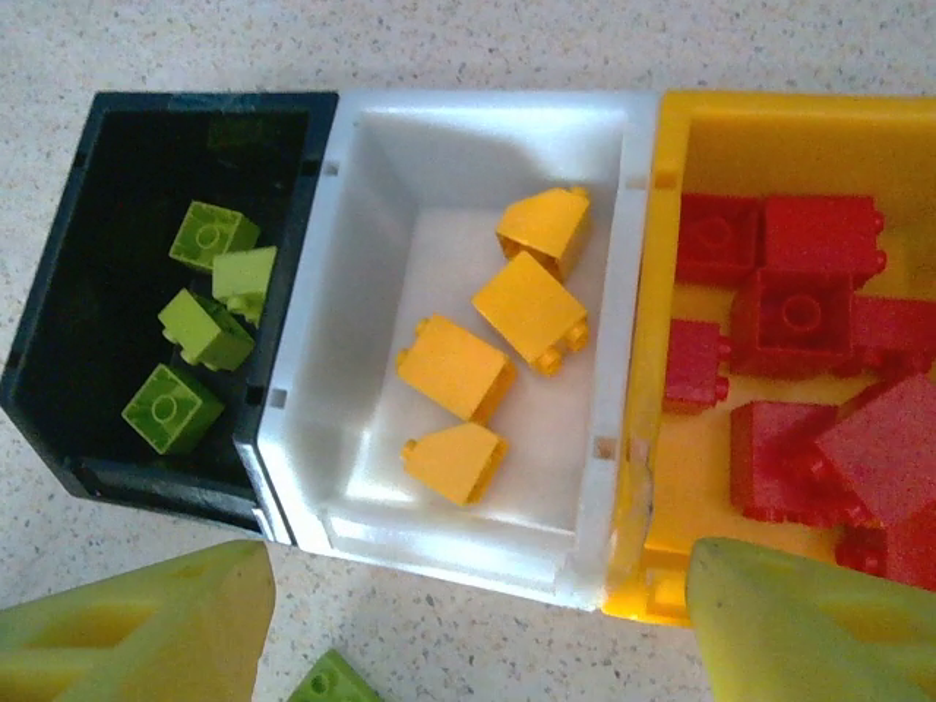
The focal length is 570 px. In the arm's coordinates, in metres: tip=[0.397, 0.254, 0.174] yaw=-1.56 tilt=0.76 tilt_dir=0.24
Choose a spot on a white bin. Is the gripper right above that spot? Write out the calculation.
White bin: pixel (440, 534)
Spot straight below the gripper: (546, 541)
Error right in the picture: about -0.038 m
Error up in the picture: about 0.003 m
Picture right, in the arm's axes = (cos(yaw), sin(yaw)) = (cos(-1.56), sin(-1.56)) = (0.011, -1.000)
Picture up, in the arm's axes = (-sin(yaw), cos(yaw)) = (1.000, 0.011)
Move = error right * picture right + error up * picture up = -0.038 * (0.011, -1.000) + 0.003 * (1.000, 0.011) = (0.003, 0.038) m
Target = tip + move = (0.397, 0.254) + (0.003, 0.038) = (0.400, 0.292) m
Length of the move = sqrt(0.003^2 + 0.038^2) = 0.038 m
Lined up (within 0.02 m)? 0.038 >= 0.02, so no
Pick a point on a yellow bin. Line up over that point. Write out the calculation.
Yellow bin: pixel (658, 220)
Spot straight below the gripper: (546, 541)
Error right in the picture: about 0.044 m
Error up in the picture: about 0.101 m
Picture right, in the arm's axes = (cos(yaw), sin(yaw)) = (cos(-1.56), sin(-1.56)) = (0.011, -1.000)
Picture up, in the arm's axes = (-sin(yaw), cos(yaw)) = (1.000, 0.011)
Move = error right * picture right + error up * picture up = 0.044 * (0.011, -1.000) + 0.101 * (1.000, 0.011) = (0.101, -0.043) m
Target = tip + move = (0.397, 0.254) + (0.101, -0.043) = (0.498, 0.211) m
Length of the move = sqrt(0.101^2 + (-0.043)^2) = 0.110 m
Lined up before moving (within 0.02 m)? 0.110 >= 0.02, so no
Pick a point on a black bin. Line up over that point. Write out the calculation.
Black bin: pixel (59, 353)
Spot straight below the gripper: (546, 541)
Error right in the picture: about -0.201 m
Error up in the picture: about 0.076 m
Picture right, in the arm's axes = (cos(yaw), sin(yaw)) = (cos(-1.56), sin(-1.56)) = (0.011, -1.000)
Picture up, in the arm's axes = (-sin(yaw), cos(yaw)) = (1.000, 0.011)
Move = error right * picture right + error up * picture up = -0.201 * (0.011, -1.000) + 0.076 * (1.000, 0.011) = (0.074, 0.202) m
Target = tip + move = (0.397, 0.254) + (0.074, 0.202) = (0.471, 0.456) m
Length of the move = sqrt(0.074^2 + 0.202^2) = 0.215 m
Lined up before moving (within 0.02 m)? 0.215 >= 0.02, so no
